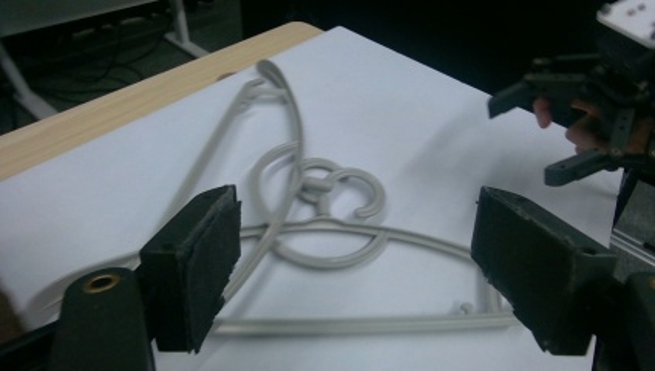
Distance of point (227, 71) from the lens? A rough figure will do. Reply in plain English.
About 53 cm.

Tell me how far into the scene point (439, 223) sits, measured from the camera. A rough figure will do. Reply in plain English.
Approximately 35 cm.

how far apart point (227, 71) and point (102, 152)
A rough figure will do. Reply in plain English.
About 24 cm.

dist point (360, 217) to point (198, 40)? A rough figure will do. Reply in plain English.
Estimated: 185 cm.

How far off is point (360, 217) from whoever took this picture? A rough figure will do. Reply in plain English.
Close to 33 cm.

